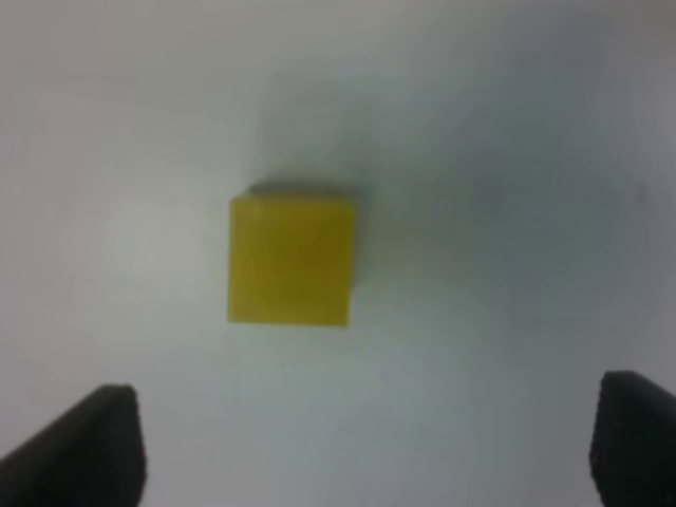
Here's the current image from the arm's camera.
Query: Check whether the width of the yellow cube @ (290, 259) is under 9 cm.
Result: Yes
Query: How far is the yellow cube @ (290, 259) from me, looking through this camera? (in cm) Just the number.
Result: 20.8
